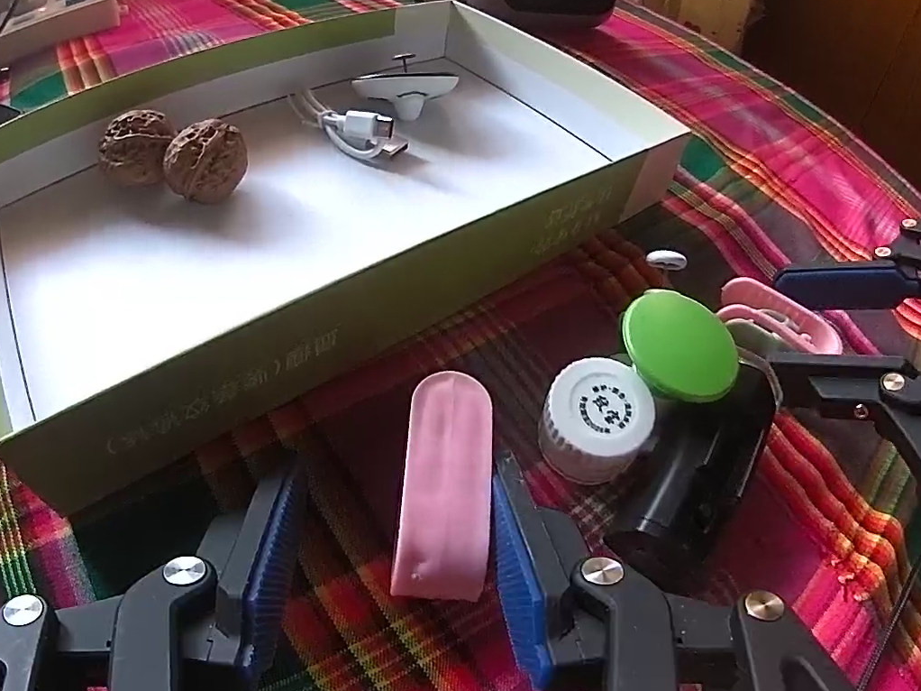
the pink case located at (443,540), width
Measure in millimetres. 18 millimetres
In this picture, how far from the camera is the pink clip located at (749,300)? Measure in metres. 0.171 metres
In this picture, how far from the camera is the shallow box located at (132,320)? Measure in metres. 0.153 metres
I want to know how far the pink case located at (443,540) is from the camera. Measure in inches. 4.0 inches
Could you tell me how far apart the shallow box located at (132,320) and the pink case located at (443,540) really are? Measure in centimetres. 11.0 centimetres
